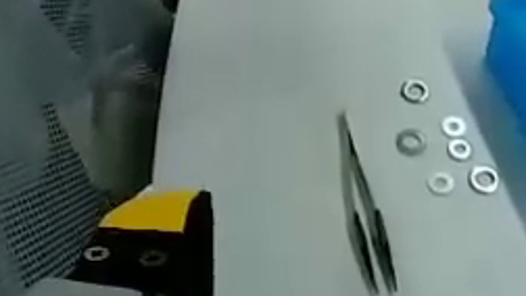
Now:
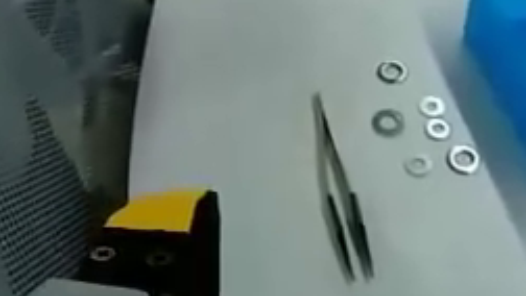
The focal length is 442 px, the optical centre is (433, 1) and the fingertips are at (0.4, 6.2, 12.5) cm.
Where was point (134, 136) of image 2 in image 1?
[157, 150]
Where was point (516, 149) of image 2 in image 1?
out of view
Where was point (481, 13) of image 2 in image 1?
[503, 37]
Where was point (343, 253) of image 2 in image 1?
[367, 268]
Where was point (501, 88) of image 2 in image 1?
[524, 113]
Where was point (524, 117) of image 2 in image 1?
out of view
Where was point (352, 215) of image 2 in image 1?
[376, 232]
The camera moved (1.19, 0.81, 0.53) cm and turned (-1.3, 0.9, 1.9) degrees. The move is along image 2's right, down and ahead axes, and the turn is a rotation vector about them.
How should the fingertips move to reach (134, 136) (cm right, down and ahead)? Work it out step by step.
Same point in image 1: (157, 150)
Lens distortion: too large to triangulate
Depth by eye ≈ 21.9 cm
Right of the camera ≈ -18.5 cm
Down from the camera ≈ 8.4 cm
Offset = (right, down, depth) − fingertips = (-18.5, 8.4, 21.9) − (0.4, 6.2, 12.5) = (-18.9, 2.2, 9.4) cm
Is that point where the fingertips would close? no
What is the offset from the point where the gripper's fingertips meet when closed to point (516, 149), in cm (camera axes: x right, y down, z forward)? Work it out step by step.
Same point in image 1: out of view, so can't triangulate
Depth by eye ≈ 25.8 cm
Right of the camera ≈ 5.1 cm
Down from the camera ≈ 9.1 cm
Offset = (right, down, depth) − fingertips = (5.1, 9.1, 25.8) − (0.4, 6.2, 12.5) = (4.7, 2.9, 13.3) cm
Is that point where the fingertips would close? no
